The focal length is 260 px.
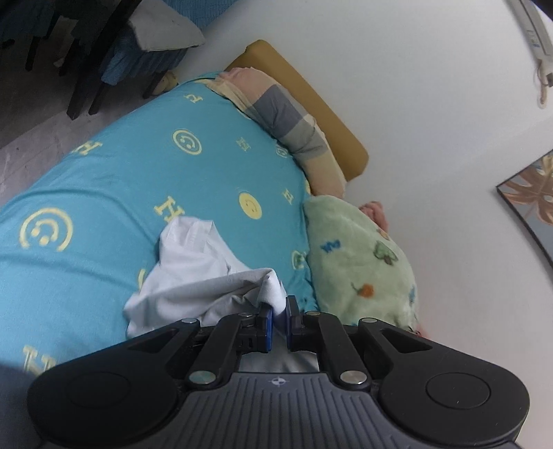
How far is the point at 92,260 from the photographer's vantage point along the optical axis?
259mm

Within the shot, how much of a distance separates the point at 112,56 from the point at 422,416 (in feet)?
3.398

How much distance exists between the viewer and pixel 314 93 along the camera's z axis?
41.77 inches

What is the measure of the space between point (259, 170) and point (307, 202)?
17.8 centimetres

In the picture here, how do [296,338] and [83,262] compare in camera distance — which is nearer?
[296,338]

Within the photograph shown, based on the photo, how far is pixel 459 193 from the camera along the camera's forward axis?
3.761 feet

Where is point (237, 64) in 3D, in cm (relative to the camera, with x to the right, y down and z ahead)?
(-18.2, -77.5, 92.7)

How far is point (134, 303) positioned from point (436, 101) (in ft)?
4.889

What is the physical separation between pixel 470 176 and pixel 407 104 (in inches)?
21.86

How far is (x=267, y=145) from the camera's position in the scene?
803 millimetres

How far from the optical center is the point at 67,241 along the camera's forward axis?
0.242 meters

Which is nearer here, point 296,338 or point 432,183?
point 296,338

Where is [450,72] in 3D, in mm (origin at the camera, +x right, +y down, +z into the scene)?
(884, -872, 883)

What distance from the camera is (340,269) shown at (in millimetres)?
641

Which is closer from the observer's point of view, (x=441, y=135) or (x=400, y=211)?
(x=441, y=135)

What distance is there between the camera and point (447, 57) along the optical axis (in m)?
0.834

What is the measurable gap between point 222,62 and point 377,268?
1186 mm

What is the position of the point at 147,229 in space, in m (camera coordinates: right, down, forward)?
(-0.197, -0.017, 0.349)

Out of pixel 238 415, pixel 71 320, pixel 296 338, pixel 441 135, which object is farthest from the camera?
pixel 441 135

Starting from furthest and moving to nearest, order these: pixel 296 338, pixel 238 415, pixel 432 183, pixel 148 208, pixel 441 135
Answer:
pixel 432 183 > pixel 441 135 > pixel 148 208 > pixel 296 338 > pixel 238 415

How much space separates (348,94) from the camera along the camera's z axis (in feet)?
3.614

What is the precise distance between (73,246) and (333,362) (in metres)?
0.328

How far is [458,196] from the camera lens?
114.4 centimetres
